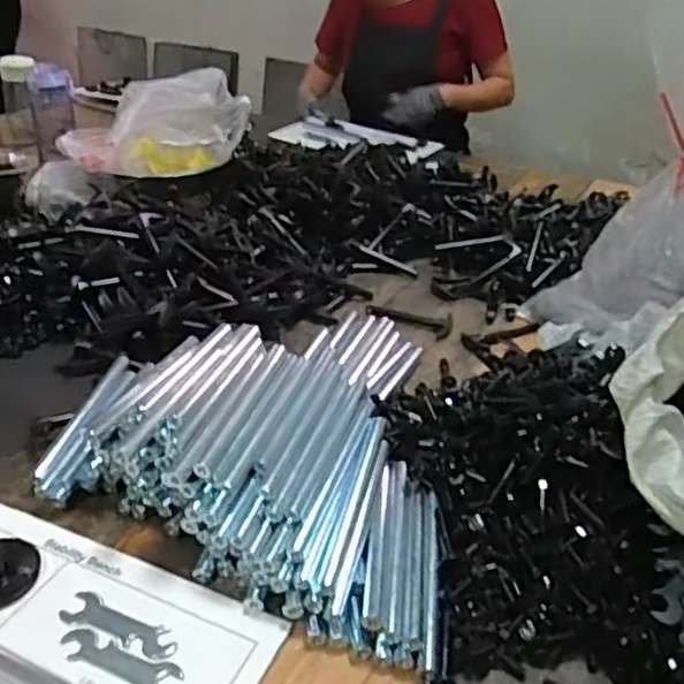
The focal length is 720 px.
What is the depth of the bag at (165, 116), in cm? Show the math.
Edge pixels: (55, 146), (251, 109)
Real size across the line of sight ≈ 32.5 cm
Apparent size = √((251 - 55)² + (146 - 109)²) = 199 px
Distance from the camera = focal length × real size / apparent size = 720 × 32.5 / 199 = 117.6 cm
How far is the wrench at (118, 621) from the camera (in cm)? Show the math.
Edge pixels: (61, 610), (171, 656)
Real size across the line of sight ≈ 8.8 cm
Apparent size = √((171 - 61)² + (656 - 610)²) = 119 px
Distance from the camera = focal length × real size / apparent size = 720 × 8.8 / 119 = 53.2 cm
